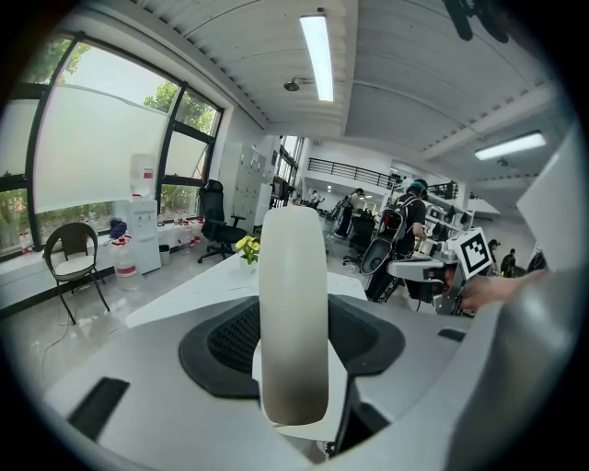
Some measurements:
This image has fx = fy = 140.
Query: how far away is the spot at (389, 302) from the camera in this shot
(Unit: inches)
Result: 68.2 inches.
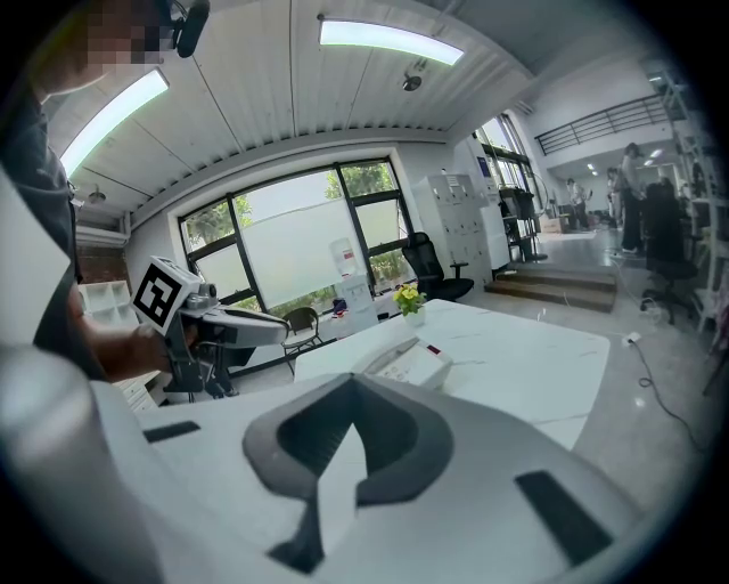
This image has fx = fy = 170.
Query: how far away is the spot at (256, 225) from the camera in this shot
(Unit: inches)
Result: 87.1 inches.
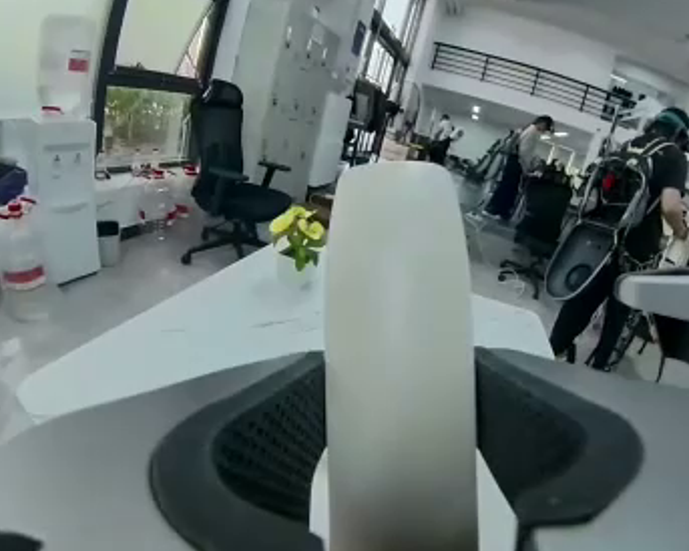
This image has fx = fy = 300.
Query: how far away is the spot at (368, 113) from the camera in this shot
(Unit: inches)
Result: 163.2 inches.
